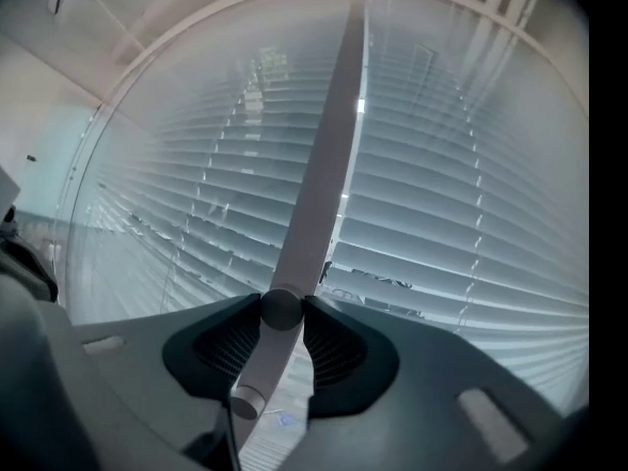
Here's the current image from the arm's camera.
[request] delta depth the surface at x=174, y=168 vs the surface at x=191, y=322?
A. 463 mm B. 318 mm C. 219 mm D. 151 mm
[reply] D.
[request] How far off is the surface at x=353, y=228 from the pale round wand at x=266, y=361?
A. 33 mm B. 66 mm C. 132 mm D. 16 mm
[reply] C.
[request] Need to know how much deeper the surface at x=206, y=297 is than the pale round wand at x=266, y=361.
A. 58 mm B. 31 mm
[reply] A.
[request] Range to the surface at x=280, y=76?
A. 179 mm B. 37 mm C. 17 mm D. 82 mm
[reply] A.
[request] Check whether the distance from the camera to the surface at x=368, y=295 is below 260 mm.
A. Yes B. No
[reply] A.
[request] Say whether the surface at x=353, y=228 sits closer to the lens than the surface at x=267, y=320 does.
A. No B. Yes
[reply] A.
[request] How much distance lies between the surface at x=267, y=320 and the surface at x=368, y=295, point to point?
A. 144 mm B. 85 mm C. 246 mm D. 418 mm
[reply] B.
